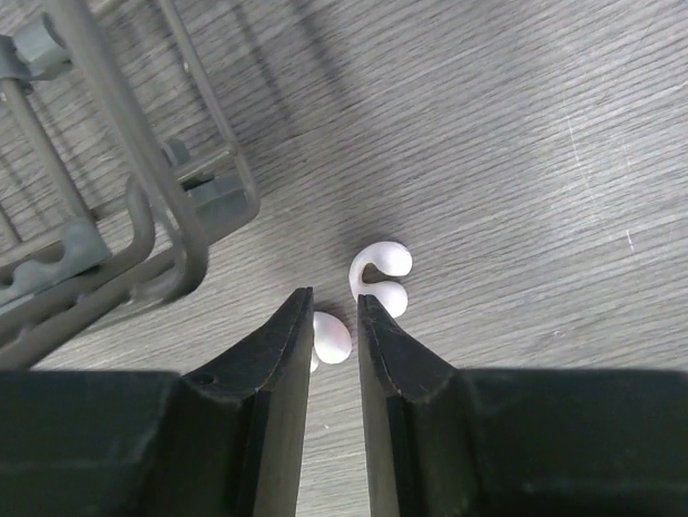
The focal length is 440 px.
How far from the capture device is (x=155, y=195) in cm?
5.7

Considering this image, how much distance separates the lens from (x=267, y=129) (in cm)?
15.0

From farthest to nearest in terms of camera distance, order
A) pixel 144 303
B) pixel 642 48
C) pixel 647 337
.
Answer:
1. pixel 647 337
2. pixel 642 48
3. pixel 144 303

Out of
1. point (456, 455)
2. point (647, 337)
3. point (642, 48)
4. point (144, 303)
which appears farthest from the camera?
point (647, 337)

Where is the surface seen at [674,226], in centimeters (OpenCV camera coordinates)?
(10.8, -1.0, 14.2)

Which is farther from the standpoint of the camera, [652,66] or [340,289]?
[340,289]

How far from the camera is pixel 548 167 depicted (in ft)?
0.463

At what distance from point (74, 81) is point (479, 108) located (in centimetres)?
14.1

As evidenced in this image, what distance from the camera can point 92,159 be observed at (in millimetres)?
164

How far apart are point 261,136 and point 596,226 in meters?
0.118

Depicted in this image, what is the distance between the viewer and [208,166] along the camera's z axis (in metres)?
0.109

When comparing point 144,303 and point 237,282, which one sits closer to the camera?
point 144,303

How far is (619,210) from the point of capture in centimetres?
14.3

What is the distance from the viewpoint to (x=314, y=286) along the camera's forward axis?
0.170 meters

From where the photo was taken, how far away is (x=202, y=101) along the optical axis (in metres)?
0.149

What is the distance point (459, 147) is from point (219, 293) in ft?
0.355

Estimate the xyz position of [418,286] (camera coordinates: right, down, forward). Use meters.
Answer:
(0.028, 0.011, 0.164)

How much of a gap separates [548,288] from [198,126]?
13.7 cm

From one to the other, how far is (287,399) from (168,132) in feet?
0.373

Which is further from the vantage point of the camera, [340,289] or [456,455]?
[340,289]

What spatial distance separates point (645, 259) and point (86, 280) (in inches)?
6.52

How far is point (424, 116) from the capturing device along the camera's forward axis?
0.141 metres

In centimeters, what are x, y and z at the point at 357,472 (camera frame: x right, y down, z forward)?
(0.6, 10.0, 20.4)
